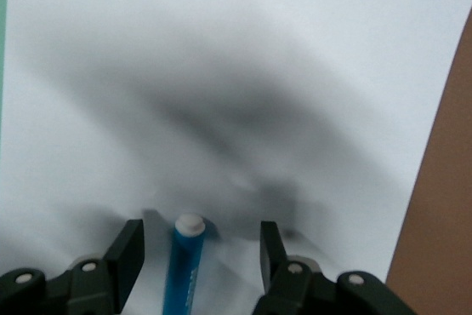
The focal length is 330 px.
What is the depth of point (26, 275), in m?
0.107
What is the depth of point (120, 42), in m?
0.155
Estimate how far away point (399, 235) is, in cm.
17.0
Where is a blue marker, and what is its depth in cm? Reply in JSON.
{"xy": [182, 267], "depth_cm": 16.5}
